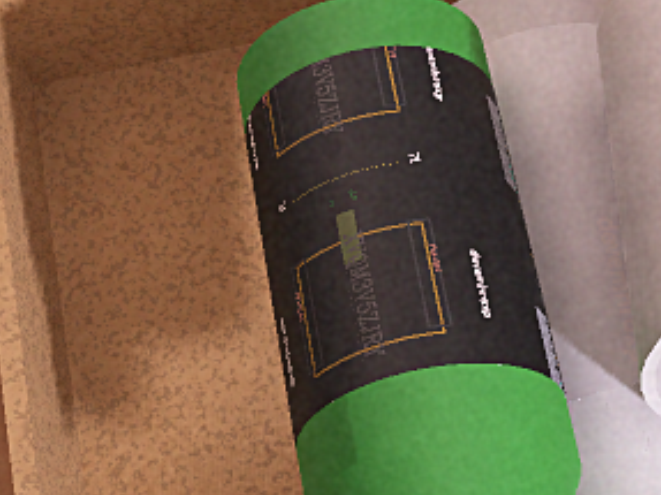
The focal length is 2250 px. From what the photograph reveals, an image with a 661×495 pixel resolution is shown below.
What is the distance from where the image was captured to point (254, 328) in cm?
57.9

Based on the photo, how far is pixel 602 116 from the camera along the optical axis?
1.750ft

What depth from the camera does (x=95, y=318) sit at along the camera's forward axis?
0.584 metres

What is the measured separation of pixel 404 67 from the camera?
0.497 meters

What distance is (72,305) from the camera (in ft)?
1.922

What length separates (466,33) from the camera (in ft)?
1.692

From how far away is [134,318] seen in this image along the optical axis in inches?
22.95

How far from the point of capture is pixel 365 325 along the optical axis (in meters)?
0.468
